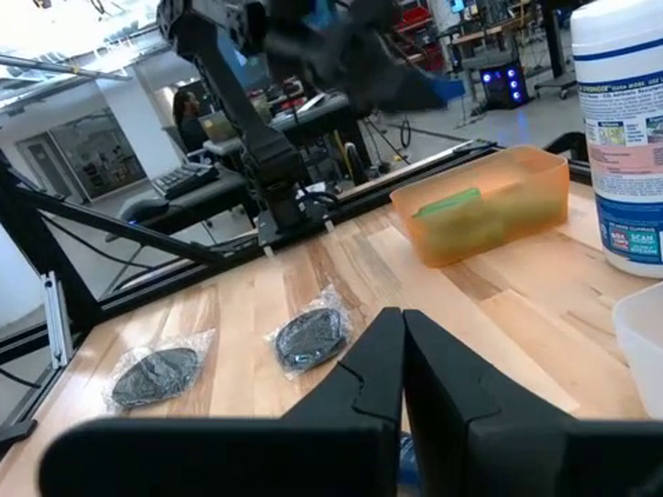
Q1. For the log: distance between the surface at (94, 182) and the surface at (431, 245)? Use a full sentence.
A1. As the crow flies, the surface at (94, 182) to the surface at (431, 245) is 16.4 feet.

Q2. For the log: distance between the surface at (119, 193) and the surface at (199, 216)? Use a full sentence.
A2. As the crow flies, the surface at (119, 193) to the surface at (199, 216) is 13.5 feet.

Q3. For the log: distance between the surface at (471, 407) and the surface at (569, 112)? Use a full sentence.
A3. As the crow flies, the surface at (471, 407) to the surface at (569, 112) is 12.5 feet.

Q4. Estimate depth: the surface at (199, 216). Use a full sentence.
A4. In camera coordinates, the surface at (199, 216) has a depth of 3.8 feet.

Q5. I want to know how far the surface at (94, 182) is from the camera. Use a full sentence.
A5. The camera is separated from the surface at (94, 182) by 15.6 feet.

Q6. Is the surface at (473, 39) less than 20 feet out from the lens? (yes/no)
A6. Yes

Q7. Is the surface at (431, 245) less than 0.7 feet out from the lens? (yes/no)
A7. No

